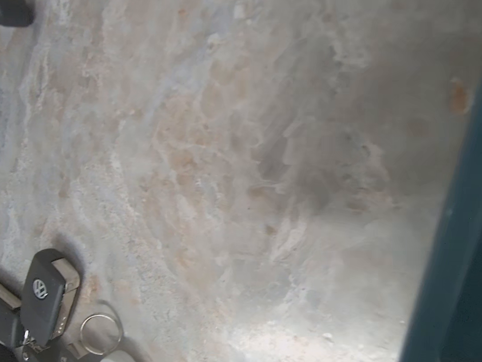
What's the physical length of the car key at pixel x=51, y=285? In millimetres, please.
about 65mm
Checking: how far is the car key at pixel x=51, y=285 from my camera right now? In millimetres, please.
about 191mm
